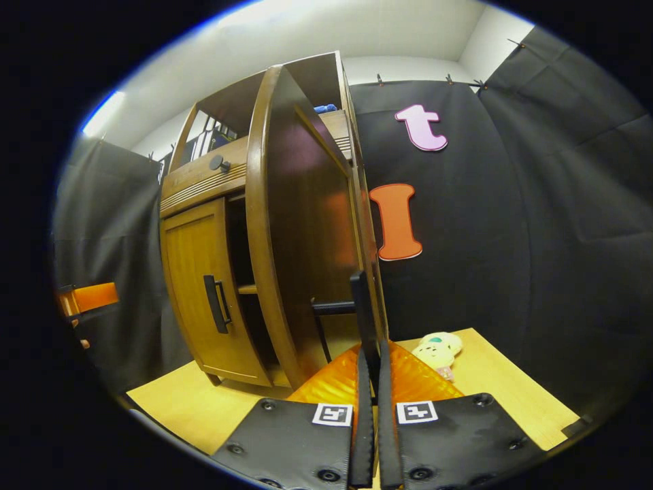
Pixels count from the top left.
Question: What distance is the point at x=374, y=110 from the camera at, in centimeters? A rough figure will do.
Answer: roughly 67 cm

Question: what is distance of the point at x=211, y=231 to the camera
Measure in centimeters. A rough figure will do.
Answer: roughly 34 cm

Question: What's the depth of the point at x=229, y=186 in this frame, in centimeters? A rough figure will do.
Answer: roughly 32 cm

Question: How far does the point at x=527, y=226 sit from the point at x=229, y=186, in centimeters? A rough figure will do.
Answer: roughly 96 cm

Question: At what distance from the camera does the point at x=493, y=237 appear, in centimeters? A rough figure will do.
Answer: roughly 56 cm

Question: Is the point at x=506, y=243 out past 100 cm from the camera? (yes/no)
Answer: no

